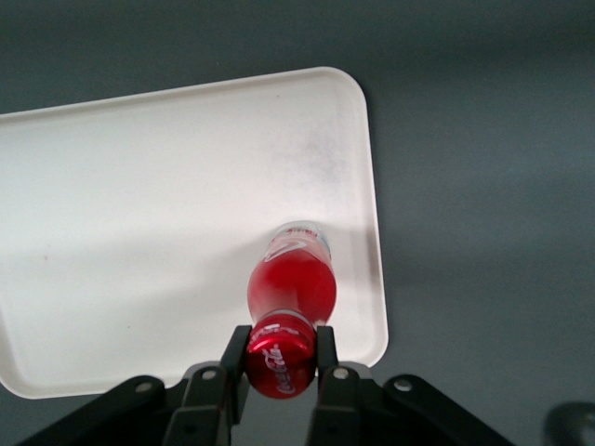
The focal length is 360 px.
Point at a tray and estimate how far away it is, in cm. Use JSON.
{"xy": [143, 202], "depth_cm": 31.8}
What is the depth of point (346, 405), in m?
0.090
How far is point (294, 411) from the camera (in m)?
0.348
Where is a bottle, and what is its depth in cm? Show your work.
Location: (292, 285)
Edge pixels: (249, 308), (331, 310)
Apparent size = sqrt((331 - 249)^2 + (310 - 308)^2) = 82 px
Actual size ≈ 4.4 cm
Distance = focal length * actual size / apparent size = 360 * 4.4 / 82 = 19.3 cm
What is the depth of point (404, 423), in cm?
9.4
